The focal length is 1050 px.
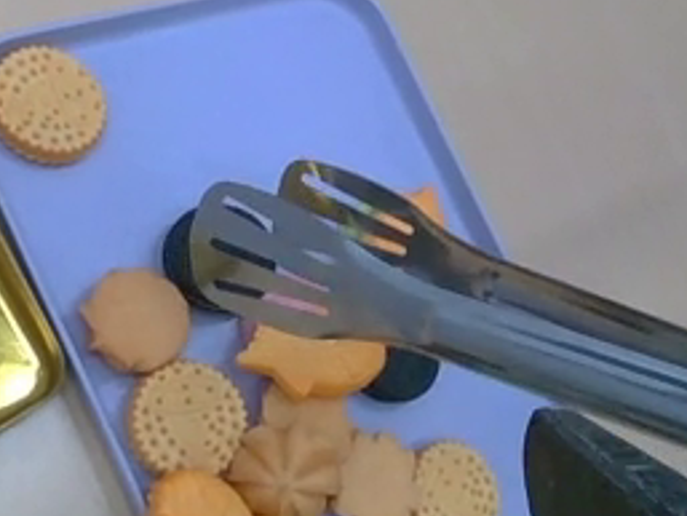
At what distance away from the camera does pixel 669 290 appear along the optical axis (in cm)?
57.4

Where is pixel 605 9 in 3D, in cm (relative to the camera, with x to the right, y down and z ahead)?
(15.2, -14.4, 62.7)

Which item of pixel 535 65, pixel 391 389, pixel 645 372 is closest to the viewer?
pixel 645 372

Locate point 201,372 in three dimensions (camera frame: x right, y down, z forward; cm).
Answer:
(-5.5, 4.4, 39.8)

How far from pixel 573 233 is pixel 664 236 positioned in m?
0.068

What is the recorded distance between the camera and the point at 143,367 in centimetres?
38.6

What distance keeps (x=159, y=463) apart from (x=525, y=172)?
0.262 meters

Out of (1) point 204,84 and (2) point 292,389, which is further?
(1) point 204,84

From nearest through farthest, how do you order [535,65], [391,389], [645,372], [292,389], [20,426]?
[645,372]
[20,426]
[292,389]
[391,389]
[535,65]

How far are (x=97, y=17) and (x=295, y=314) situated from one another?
202 millimetres

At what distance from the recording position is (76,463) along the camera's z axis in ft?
1.229

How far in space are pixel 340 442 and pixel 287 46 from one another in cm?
18.7

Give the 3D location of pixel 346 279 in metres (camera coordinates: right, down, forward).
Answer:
(0.000, 0.006, 0.275)

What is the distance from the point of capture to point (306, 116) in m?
0.481

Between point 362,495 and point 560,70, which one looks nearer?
point 362,495

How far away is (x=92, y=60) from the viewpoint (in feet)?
1.425

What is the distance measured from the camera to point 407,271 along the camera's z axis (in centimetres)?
27.4

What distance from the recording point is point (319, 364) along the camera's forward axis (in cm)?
41.4

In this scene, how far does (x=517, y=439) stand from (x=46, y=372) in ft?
0.723

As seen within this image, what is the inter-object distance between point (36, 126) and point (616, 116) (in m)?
0.338

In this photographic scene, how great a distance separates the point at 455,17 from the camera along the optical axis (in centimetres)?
55.8

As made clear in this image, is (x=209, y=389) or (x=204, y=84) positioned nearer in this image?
(x=209, y=389)

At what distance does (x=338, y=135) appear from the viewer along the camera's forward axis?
487 mm
